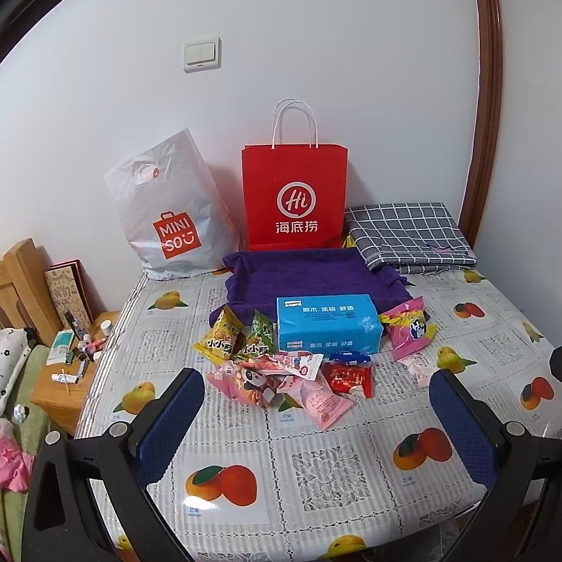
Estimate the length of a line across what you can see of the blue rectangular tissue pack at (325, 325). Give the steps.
Physical span ≈ 15.2 cm
Edges: (277, 327), (381, 323)
Apparent span = sqrt((381 - 277)^2 + (327 - 323)^2) = 104 px
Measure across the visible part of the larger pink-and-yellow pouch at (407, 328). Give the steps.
Physical span ≈ 7.4 cm
Edges: (388, 337), (429, 318)
Apparent span = sqrt((429 - 388)^2 + (337 - 318)^2) = 45 px
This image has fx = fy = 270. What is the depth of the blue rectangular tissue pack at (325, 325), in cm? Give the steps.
Depth = focal length * physical span / apparent span = 270 * 15.2 / 104 = 39.5 cm
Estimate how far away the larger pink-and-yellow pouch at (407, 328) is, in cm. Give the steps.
Depth = focal length * physical span / apparent span = 270 * 7.4 / 45 = 44.4 cm
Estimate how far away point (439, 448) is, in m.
0.280
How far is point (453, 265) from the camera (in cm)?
64.3
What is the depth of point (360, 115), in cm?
57.2
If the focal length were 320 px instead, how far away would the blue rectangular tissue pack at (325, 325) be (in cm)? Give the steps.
Depth = focal length * physical span / apparent span = 320 * 15.2 / 104 = 46.8 cm
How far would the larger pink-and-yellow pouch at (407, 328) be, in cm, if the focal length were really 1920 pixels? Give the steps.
Depth = focal length * physical span / apparent span = 1920 * 7.4 / 45 = 315.7 cm
